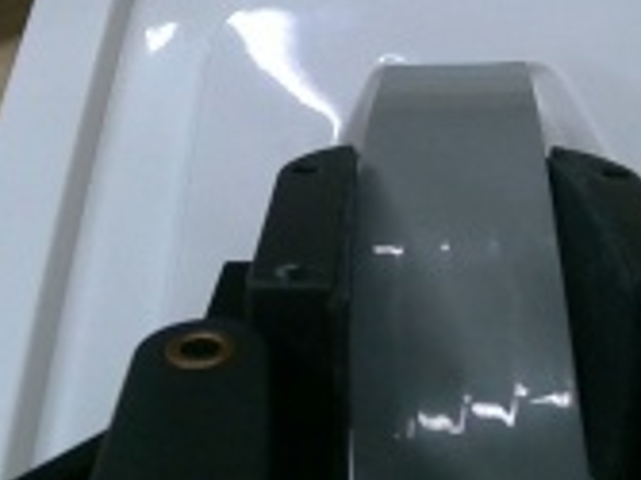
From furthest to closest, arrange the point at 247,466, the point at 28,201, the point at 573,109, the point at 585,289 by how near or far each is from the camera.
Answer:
the point at 573,109 → the point at 28,201 → the point at 585,289 → the point at 247,466

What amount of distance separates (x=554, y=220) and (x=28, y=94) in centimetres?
10.4

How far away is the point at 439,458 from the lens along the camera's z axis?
0.081 metres

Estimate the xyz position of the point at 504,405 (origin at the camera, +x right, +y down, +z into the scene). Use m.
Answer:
(0.018, 0.016, 0.083)

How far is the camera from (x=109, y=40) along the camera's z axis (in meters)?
0.165

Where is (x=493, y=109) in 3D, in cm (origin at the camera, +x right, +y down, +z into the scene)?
(2.4, -1.8, 11.2)

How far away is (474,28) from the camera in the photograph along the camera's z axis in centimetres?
16.8

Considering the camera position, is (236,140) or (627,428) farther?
(236,140)

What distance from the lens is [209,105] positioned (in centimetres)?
16.5

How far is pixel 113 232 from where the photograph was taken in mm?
149

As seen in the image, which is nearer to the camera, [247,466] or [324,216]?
[247,466]

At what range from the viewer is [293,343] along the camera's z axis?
0.251 ft

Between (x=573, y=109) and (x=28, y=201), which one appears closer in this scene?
(x=28, y=201)

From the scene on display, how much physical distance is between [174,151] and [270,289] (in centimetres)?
9.2

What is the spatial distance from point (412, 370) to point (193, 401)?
0.026 m

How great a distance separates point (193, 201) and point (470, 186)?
0.234ft

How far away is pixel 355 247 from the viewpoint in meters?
0.093

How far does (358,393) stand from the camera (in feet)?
0.278

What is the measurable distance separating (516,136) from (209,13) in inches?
3.59

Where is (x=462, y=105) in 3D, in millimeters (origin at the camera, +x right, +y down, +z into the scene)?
(20, -19, 114)

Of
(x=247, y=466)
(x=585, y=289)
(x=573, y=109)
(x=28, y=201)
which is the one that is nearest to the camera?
(x=247, y=466)

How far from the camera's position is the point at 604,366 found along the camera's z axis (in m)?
0.081
